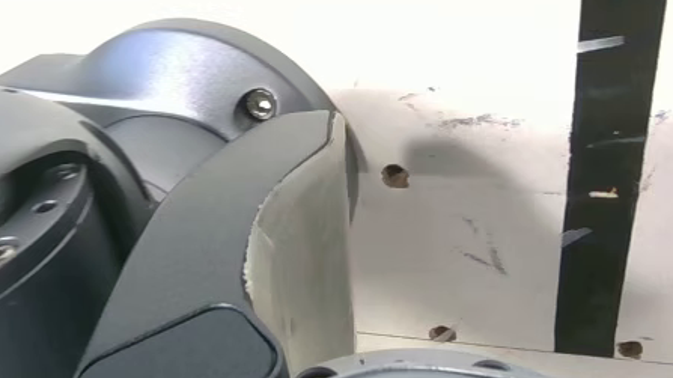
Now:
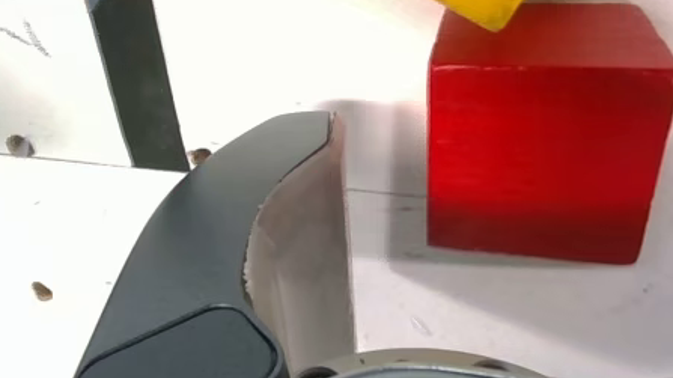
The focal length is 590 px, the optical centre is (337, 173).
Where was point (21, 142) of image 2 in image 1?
[445, 331]
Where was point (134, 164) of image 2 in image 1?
[556, 350]
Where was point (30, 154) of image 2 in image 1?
[450, 339]
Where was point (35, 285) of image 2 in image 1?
out of view
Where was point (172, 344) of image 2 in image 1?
on the gripper
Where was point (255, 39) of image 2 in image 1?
out of view
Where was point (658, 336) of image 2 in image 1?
out of view
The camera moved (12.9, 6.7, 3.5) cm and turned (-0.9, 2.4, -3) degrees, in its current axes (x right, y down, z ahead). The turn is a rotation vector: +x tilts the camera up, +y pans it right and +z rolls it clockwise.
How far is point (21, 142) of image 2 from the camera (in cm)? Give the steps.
In image 1: (445, 331)
Lens distortion: small
Without the rotation = (445, 331) rotated by (0.9, -2.4, 3) degrees = (411, 325)
Shift in x = 411 − 21 = 390 px
Pixels from centre = 411 − 337 = 74 px
Depth = (focal length × move right − pixels from centre × move ahead) / shift = (590 × 12.9 − 74 × 3.5) / 390 = (7611 − 259) / 390 = 7352 / 390 = 18.9 cm
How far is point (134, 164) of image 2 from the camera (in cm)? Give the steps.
In image 1: (556, 350)
Lens distortion: small
Without the rotation = (556, 350) rotated by (0.9, -2.4, 3) degrees = (518, 348)
Shift in x = 518 − 134 = 384 px
Pixels from centre = 518 − 337 = 181 px
Depth = (focal length × move right − pixels from centre × move ahead) / shift = (590 × 12.9 − 181 × 3.5) / 384 = (7611 − 633.5) / 384 = 6977.5 / 384 = 18.2 cm
